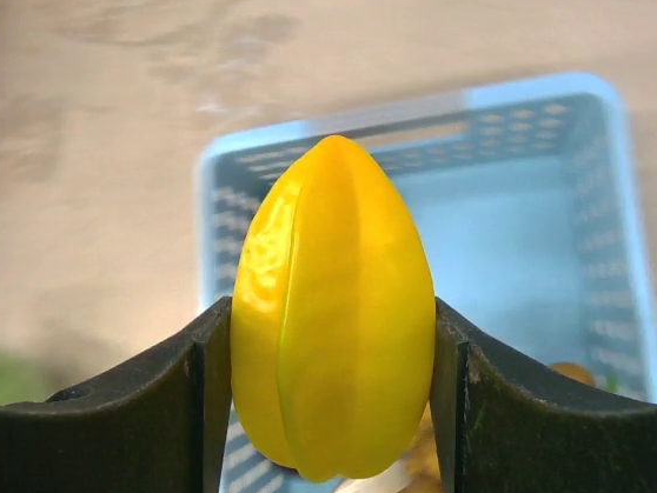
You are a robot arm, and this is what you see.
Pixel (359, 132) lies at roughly 235 mm from the camera.
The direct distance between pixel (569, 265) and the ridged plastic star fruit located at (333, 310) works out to 208 mm.
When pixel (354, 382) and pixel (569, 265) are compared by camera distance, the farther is pixel (569, 265).
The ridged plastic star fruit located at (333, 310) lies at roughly 118 mm from the camera.
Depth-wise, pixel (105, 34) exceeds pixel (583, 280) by 135 mm.
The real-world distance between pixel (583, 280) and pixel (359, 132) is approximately 158 mm.
